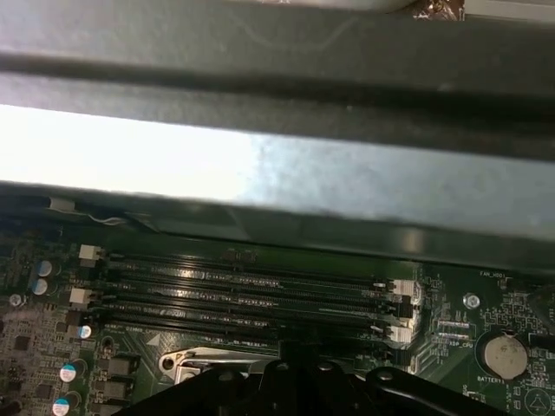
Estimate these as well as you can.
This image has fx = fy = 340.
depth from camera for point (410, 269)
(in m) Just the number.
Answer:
0.177
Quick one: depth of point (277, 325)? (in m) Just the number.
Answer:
0.171
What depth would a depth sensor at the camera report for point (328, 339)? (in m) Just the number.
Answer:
0.170
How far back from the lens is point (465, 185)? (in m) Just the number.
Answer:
0.030
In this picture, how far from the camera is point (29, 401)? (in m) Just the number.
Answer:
0.168
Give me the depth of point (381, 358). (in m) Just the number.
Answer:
0.167
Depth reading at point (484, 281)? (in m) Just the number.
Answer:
0.176
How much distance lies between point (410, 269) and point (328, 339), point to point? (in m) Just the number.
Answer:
0.056
